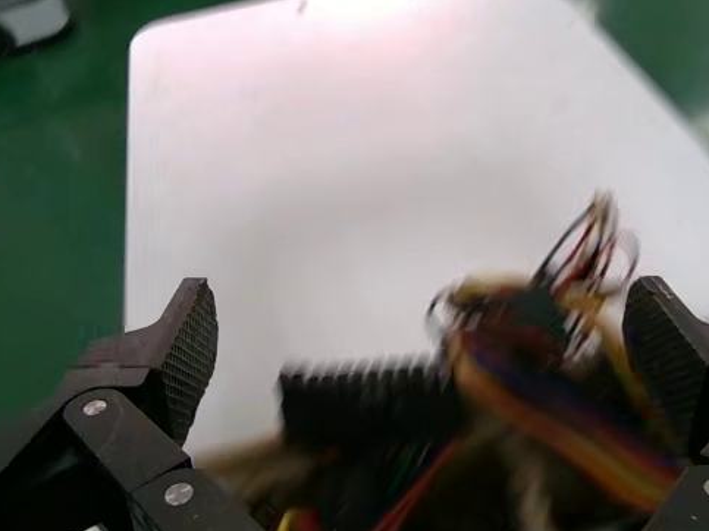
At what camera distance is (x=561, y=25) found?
0.803 meters

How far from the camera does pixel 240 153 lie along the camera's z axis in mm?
726

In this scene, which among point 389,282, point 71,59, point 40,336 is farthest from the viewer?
point 71,59

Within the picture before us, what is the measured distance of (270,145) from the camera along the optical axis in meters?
0.727

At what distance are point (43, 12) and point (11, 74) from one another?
0.258 metres

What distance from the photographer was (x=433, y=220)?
0.624 metres

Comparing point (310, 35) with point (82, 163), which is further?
point (82, 163)

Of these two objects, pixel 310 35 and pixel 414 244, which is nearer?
pixel 414 244

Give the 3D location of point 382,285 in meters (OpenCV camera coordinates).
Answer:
(0.026, 0.018, 0.582)

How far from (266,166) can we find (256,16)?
1.065 ft

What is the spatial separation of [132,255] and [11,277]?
1.235m

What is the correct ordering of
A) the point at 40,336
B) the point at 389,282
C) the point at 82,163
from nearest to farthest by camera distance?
the point at 389,282
the point at 40,336
the point at 82,163

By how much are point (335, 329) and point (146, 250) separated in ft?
0.733

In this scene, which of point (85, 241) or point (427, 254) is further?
point (85, 241)

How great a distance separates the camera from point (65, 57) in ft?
7.690

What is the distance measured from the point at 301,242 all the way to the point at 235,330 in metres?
0.111

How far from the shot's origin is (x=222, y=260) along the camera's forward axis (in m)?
0.626

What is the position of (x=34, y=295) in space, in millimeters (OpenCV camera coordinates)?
(-807, 76, 1638)

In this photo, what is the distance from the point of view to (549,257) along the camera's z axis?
0.562m

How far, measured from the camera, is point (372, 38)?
33.12 inches

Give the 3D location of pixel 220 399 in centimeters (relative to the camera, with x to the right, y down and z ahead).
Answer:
(-11.0, 11.1, 53.2)

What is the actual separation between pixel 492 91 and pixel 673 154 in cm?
21.2

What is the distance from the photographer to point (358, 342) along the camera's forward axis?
1.797 feet
